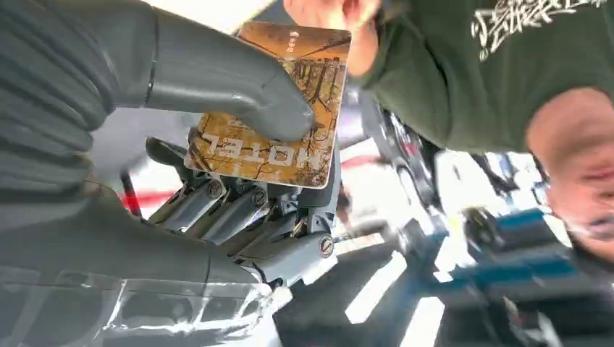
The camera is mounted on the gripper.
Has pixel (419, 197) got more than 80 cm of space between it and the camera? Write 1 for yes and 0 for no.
1
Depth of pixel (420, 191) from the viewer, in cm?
The depth of pixel (420, 191) is 205 cm.
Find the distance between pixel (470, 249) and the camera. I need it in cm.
Pixel (470, 249) sits 208 cm from the camera.
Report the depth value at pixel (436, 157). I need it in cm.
Relative to the camera, pixel (436, 157) sits at a depth of 194 cm.
